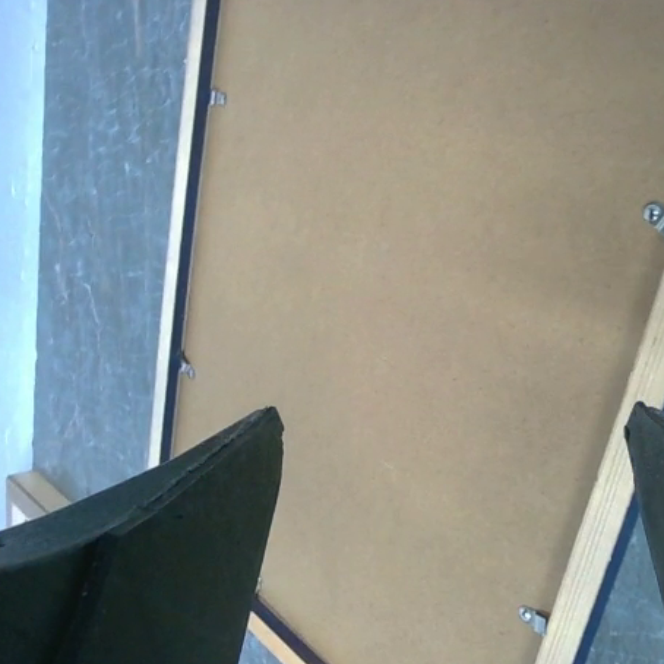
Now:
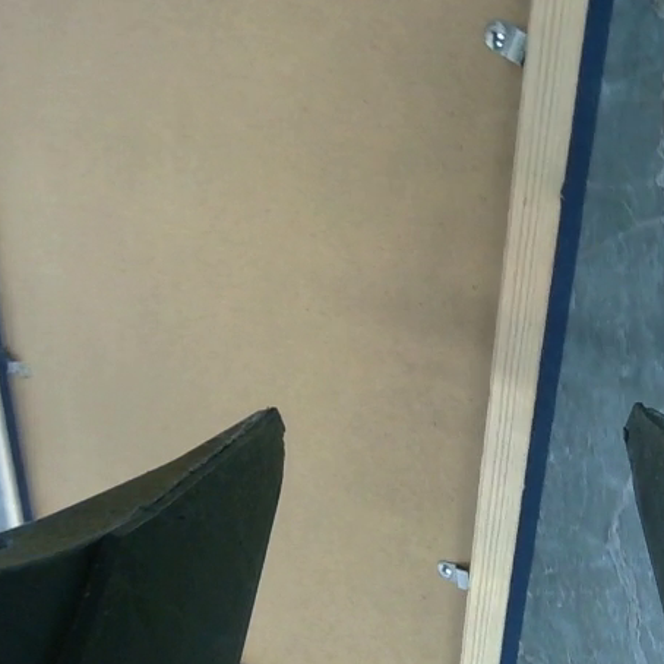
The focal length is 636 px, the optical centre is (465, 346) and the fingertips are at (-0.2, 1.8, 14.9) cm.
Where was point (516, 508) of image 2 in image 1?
[601, 573]
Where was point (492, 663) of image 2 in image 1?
out of view
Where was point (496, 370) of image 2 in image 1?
[605, 463]
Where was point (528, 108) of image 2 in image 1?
out of view
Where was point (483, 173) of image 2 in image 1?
[623, 309]
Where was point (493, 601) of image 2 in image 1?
[566, 645]
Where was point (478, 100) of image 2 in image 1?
[629, 255]
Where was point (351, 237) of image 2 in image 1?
[504, 332]
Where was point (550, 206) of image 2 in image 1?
out of view
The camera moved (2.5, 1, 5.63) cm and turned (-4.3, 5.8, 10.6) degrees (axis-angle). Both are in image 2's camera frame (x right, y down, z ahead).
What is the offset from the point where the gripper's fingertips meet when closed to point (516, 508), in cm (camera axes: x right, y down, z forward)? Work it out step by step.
In image 1: (601, 573)
Lens distortion: small
Without the rotation = (601, 573) rotated by (4.3, -5.8, -10.6) degrees = (566, 495)
Parallax in x = 566 - 516 = 50 px
Pixels from centre = 566 - 465 = 101 px
Depth = (focal length × move right - pixels from centre × move ahead) / parallax = (636 × 2.5 - 101 × 5.63) / 50 = (1590 - 568.63) / 50 = 1021.37 / 50 = 20.4 cm
Right of the camera = (x - centre x) × depth / focal length = (516 - 465) × 20.4 / 636 = 1.6 cm
Down from the camera = (y - centre y) × depth / focal length = (508 - 346) × 20.4 / 636 = 5.2 cm
Offset = (right, down, depth) - fingertips = (1.6, 5.2, 20.4) - (-0.2, 1.8, 14.9) = (1.8, 3.4, 5.5) cm
Between the fingers? no
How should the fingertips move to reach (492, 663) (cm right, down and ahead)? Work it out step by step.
In image 1: out of view, so can't triangulate
Depth ≈ 23.4 cm
Right of the camera = (x - centre x) × depth / focal length = (492 - 465) × 23.4 / 636 = 1.0 cm
Down from the camera = (y - centre y) × depth / focal length = (663 - 346) × 23.4 / 636 = 11.7 cm
Offset = (right, down, depth) - fingertips = (1.0, 11.7, 23.4) - (-0.2, 1.8, 14.9) = (1.2, 9.9, 8.5) cm
Between the fingers? no
